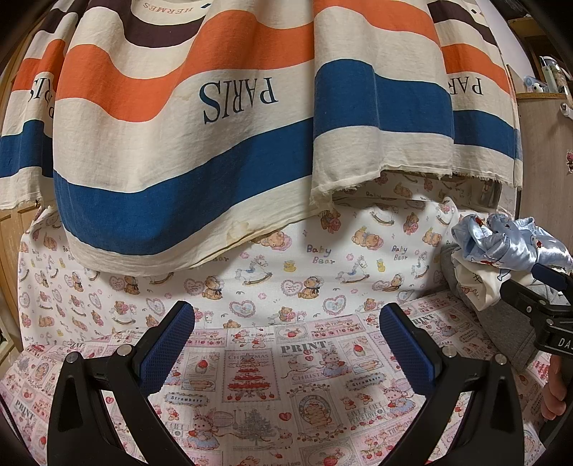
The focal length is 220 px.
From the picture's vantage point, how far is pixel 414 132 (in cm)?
18.6

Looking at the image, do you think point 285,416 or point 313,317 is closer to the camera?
point 285,416

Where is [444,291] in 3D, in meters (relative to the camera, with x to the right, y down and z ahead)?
(0.289, 0.094, 0.313)

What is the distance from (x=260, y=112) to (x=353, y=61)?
116 millimetres

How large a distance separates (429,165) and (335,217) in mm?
131

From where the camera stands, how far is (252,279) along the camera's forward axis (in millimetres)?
279

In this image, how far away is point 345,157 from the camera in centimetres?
15.6

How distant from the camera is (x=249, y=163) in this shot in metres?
0.225

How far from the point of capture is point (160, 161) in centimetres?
14.7

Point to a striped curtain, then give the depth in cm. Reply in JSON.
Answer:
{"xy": [233, 143], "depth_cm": 19.3}

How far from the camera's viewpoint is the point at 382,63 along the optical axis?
159mm

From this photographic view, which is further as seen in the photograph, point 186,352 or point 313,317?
point 313,317

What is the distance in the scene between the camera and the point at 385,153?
0.654 ft

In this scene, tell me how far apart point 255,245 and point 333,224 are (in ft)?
0.319

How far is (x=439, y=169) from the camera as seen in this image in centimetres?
19.0

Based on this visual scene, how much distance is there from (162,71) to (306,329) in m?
0.352

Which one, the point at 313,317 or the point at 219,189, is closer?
the point at 219,189

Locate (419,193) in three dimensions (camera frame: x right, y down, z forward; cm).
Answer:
(28.0, -9.5, 38.9)
